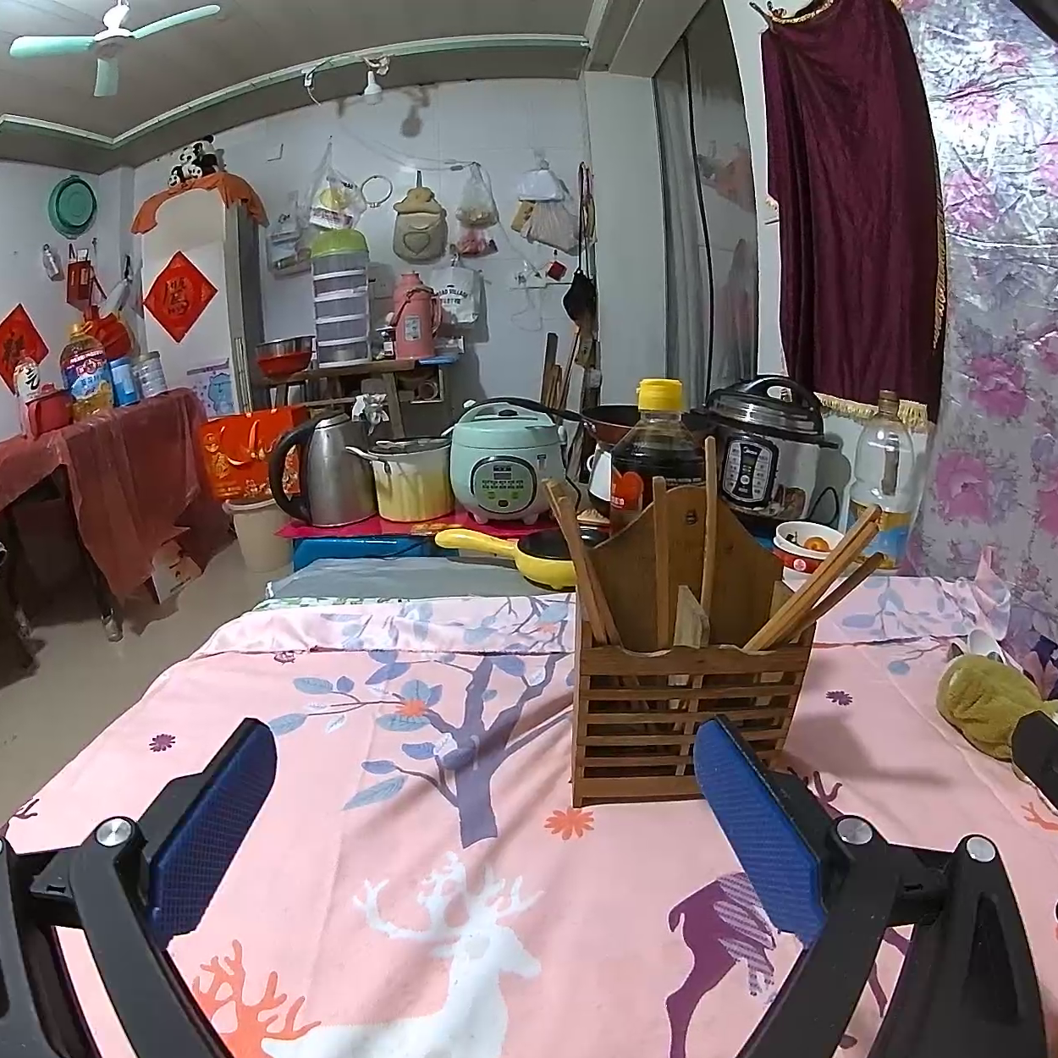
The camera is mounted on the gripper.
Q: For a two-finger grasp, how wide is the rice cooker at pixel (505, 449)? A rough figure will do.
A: 8 inches
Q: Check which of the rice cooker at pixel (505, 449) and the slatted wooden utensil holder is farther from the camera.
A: The rice cooker
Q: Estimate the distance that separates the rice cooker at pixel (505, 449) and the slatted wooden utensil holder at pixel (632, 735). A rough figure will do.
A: 26 inches
